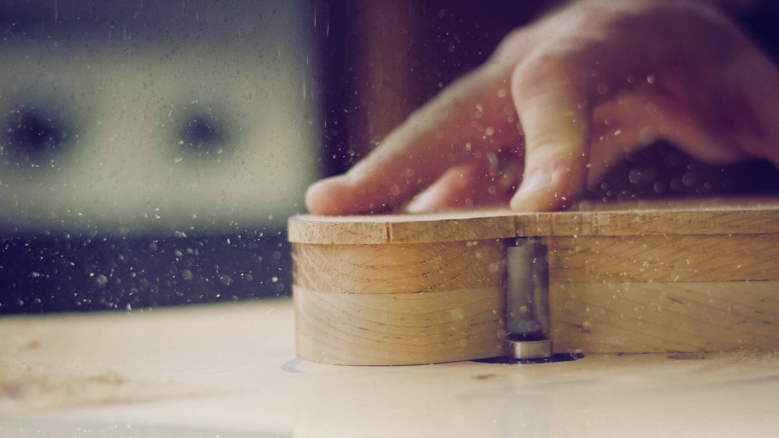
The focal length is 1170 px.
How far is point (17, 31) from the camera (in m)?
0.498
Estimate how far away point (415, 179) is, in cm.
45.6
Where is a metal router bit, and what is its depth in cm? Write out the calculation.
Position in the image: (527, 300)
Edges: (527, 238), (529, 358)
Apparent span = √((529 − 527)² + (358 − 238)²) = 120 px
True span ≈ 3.6 cm
Distance from the camera = focal length × true span / apparent span = 1170 × 3.6 / 120 = 35.1 cm
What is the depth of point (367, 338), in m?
0.346
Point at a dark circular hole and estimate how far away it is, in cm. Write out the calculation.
Position in the image: (533, 361)
Edges: (471, 361), (584, 356)
Apparent span = √((584 − 471)² + (361 − 356)²) = 113 px
True span ≈ 3.4 cm
Distance from the camera = focal length × true span / apparent span = 1170 × 3.4 / 113 = 35.2 cm
